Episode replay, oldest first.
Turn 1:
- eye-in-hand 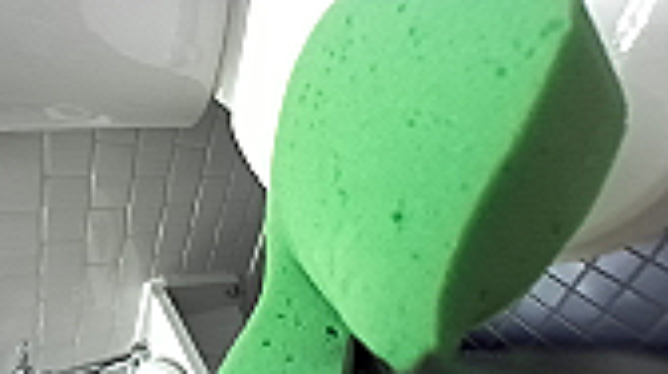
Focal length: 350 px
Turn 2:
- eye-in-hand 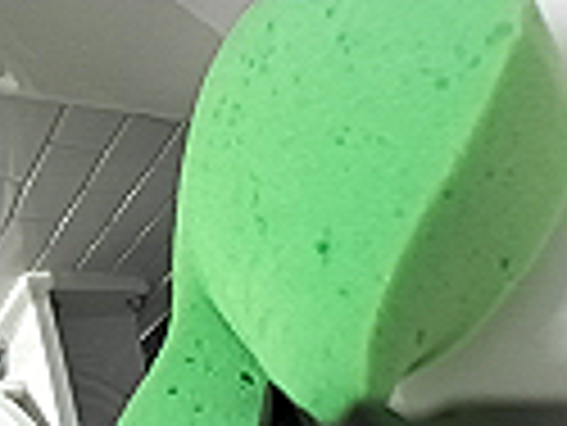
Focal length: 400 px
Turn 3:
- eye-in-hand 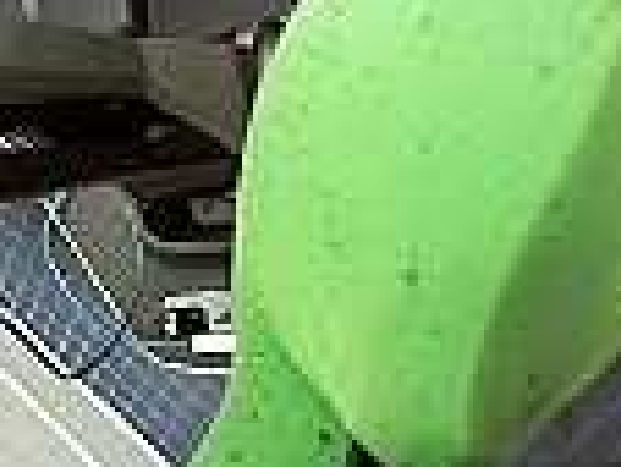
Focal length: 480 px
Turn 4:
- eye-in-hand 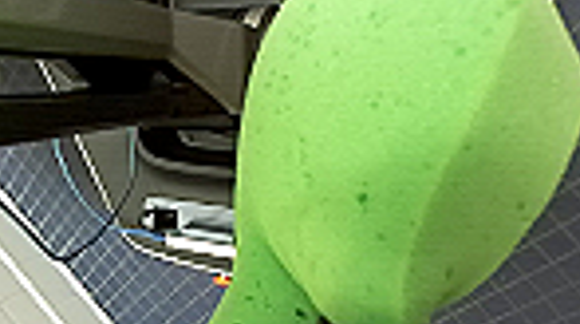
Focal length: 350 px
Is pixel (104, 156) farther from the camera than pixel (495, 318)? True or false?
False
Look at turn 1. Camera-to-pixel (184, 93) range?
568 mm
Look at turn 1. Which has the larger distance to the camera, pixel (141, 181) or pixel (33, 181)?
Pixel (141, 181)
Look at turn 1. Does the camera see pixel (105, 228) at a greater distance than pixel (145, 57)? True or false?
True
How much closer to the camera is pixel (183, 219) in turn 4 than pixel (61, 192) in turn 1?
248 mm
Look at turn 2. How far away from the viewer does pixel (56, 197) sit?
575 mm
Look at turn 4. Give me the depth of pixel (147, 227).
483 mm
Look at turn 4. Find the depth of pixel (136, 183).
485 mm
